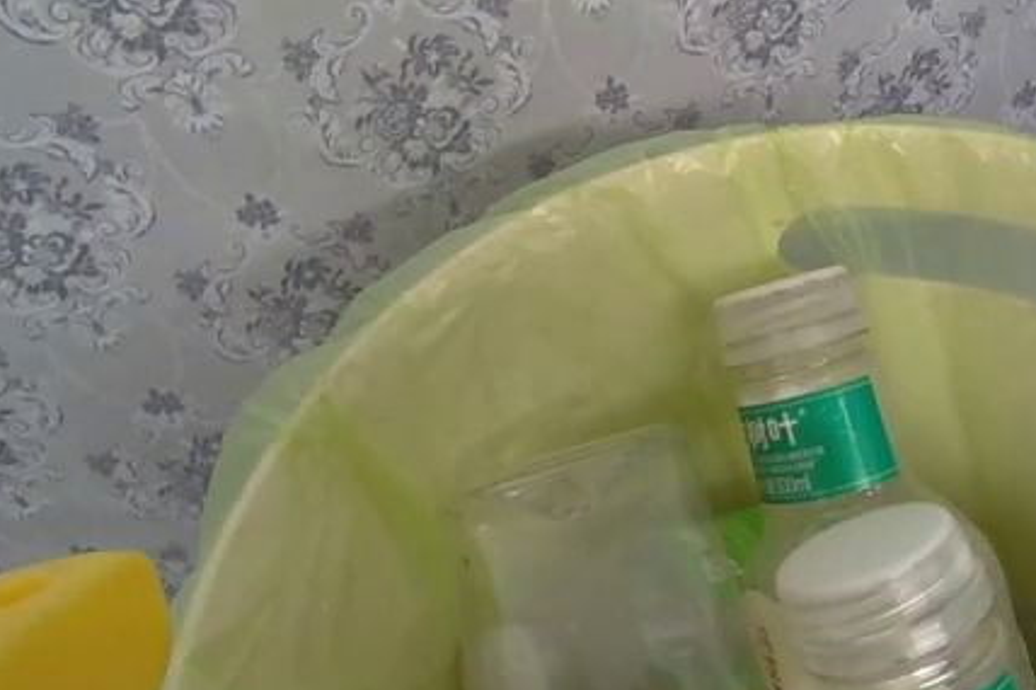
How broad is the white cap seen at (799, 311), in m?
0.019 m

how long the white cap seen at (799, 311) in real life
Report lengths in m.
0.038 m

